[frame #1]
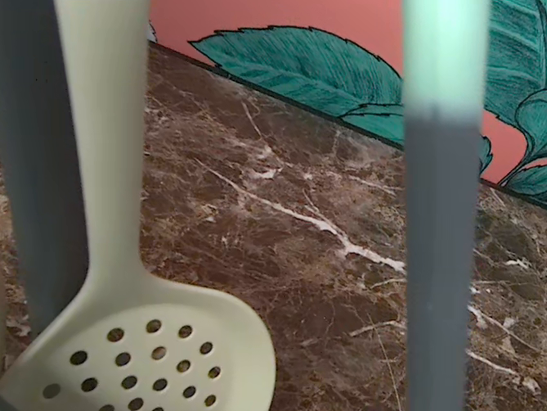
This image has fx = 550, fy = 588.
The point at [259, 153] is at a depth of 52.3 centimetres.
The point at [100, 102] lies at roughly 11.6 centimetres from the camera.
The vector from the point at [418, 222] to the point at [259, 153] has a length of 46.8 centimetres.
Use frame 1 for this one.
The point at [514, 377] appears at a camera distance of 42.0 centimetres.
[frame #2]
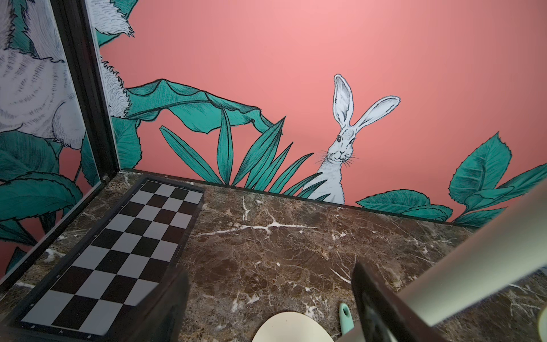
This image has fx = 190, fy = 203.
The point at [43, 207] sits 32.0 centimetres from the camera.
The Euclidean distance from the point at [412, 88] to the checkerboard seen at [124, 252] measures 59.6 centimetres.
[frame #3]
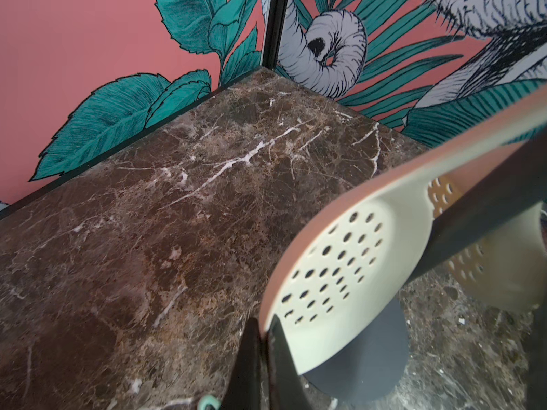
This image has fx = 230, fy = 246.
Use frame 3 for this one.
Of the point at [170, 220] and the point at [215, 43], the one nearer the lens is the point at [170, 220].
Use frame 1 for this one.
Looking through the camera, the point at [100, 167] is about 13.3 centimetres away.
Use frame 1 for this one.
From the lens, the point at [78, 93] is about 11.6 centimetres away.
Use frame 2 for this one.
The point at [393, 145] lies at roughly 48.5 centimetres from the camera.
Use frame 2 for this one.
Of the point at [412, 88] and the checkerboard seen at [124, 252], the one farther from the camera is the point at [412, 88].
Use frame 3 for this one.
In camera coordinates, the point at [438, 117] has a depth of 51.3 centimetres.
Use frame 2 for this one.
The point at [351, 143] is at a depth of 47.4 centimetres.
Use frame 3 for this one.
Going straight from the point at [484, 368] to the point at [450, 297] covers 6.6 centimetres.
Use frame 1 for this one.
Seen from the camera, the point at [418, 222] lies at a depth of 5.8 centimetres.
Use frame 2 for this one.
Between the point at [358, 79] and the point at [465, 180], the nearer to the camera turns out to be the point at [358, 79].
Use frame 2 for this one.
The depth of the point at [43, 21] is 27.6 centimetres.
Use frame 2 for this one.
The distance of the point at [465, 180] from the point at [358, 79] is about 46.6 centimetres.
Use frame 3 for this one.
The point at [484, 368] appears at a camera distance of 24.9 centimetres.
